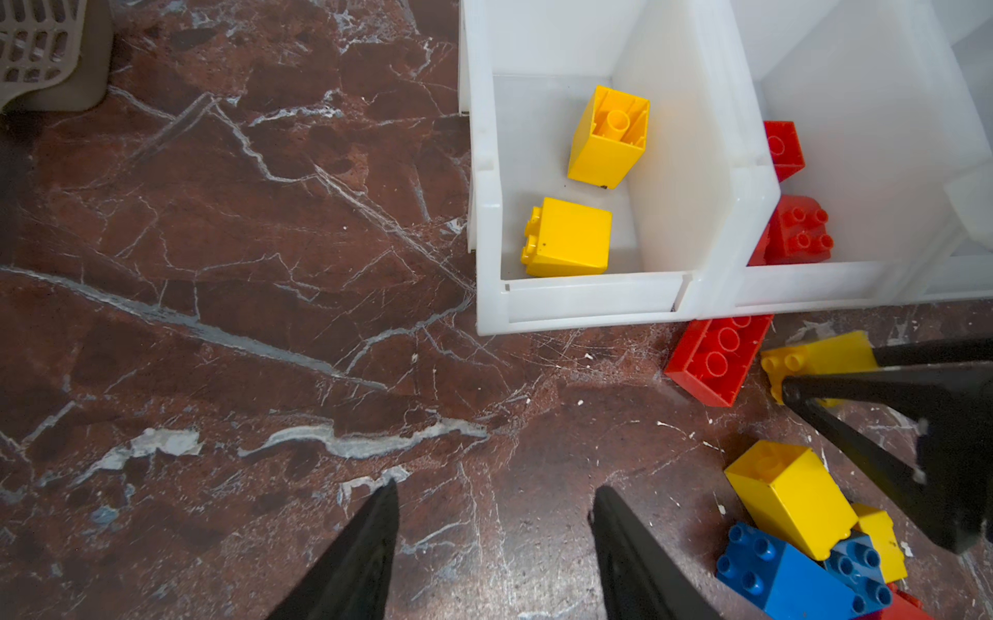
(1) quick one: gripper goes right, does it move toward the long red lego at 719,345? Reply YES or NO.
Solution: YES
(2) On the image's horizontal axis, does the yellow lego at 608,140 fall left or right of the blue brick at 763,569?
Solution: left
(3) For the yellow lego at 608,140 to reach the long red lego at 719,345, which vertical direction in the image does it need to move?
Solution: down
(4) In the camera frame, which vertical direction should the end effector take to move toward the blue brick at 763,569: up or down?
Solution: down
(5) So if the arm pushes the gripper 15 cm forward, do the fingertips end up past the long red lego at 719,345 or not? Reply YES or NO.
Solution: YES
